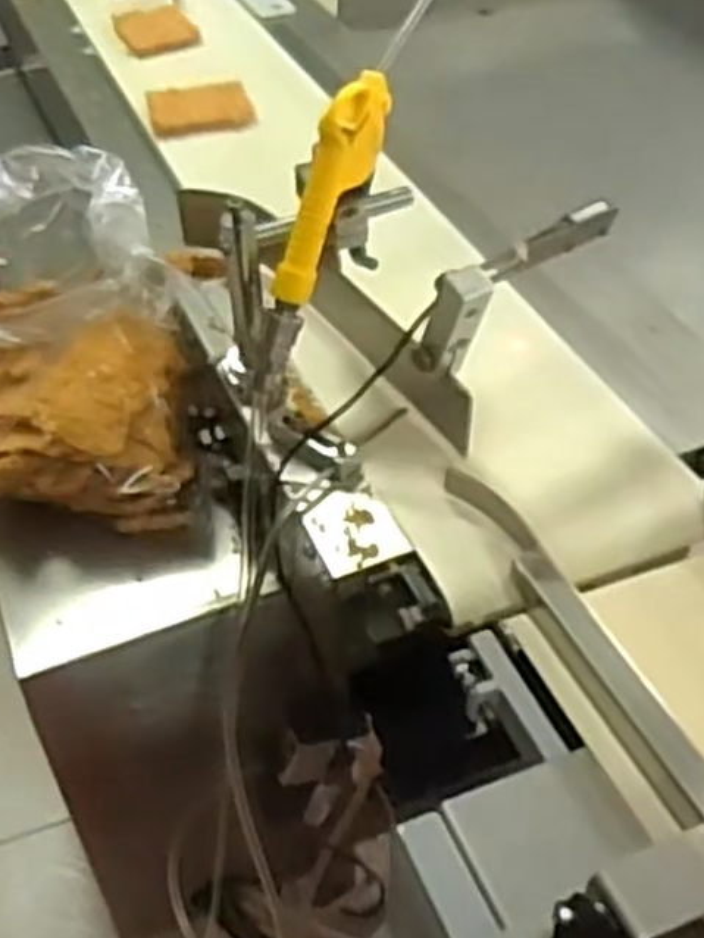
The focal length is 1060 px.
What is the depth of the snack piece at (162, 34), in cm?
106.0
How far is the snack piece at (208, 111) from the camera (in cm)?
91.9
